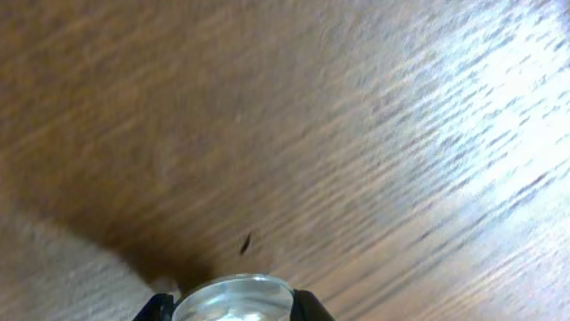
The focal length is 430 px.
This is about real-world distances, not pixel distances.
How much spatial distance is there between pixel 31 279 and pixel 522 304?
0.478 feet

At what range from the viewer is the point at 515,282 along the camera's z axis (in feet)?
0.46

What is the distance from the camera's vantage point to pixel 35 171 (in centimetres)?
8.1

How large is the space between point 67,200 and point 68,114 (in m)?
0.02

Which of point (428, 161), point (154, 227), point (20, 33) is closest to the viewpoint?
point (20, 33)

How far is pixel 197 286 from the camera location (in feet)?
0.33

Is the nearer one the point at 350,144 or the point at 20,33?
the point at 20,33

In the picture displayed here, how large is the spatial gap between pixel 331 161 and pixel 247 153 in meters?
0.02

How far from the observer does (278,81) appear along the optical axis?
94 millimetres

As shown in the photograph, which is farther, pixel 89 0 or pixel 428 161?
pixel 428 161

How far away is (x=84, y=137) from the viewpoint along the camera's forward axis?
8.2cm

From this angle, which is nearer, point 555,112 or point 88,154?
point 88,154

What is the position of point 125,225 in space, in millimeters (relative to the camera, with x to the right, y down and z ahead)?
(-35, 14, 91)

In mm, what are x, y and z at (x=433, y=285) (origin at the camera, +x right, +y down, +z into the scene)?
(43, 37, 129)

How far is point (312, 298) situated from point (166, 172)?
41 millimetres

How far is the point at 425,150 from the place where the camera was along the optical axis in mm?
113

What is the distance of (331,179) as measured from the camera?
0.11m

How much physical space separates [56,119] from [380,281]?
0.09m

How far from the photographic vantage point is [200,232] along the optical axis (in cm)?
9.8

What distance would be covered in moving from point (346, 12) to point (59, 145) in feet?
0.22

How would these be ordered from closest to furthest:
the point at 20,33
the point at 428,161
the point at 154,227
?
the point at 20,33 < the point at 154,227 < the point at 428,161

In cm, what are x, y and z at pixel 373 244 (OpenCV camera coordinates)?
(2.3, 2.3, 11.7)

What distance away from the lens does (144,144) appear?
0.286ft
